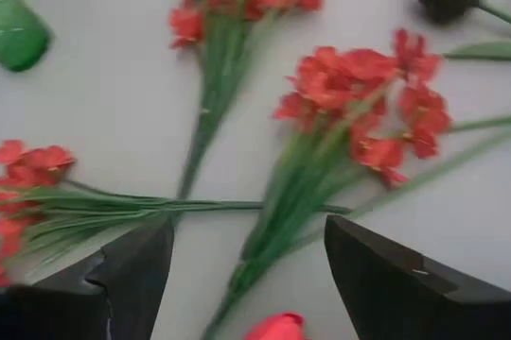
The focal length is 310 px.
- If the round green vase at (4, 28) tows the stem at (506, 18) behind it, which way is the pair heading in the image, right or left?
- Left
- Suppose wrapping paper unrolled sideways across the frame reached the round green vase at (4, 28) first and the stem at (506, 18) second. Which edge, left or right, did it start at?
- Left
